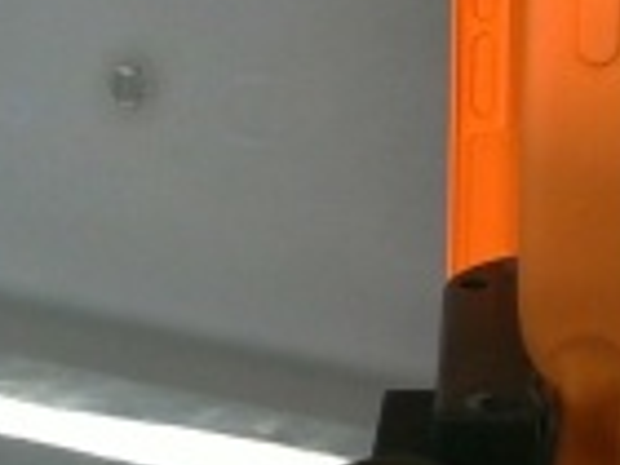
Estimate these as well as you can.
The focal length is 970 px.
Of the two, the case at <577, 135> and the point at <42, 276>, the one nearest the camera is the case at <577, 135>.
The point at <15, 383> lies at a distance from the case at <577, 135> of about fourteen centimetres.
The distance from the point at <436, 192> to the point at <329, 143> is two centimetres.
The picture puts the point at <15, 383> at a depth of eighteen centimetres.
The point at <436, 192> sits sixteen centimetres from the camera.
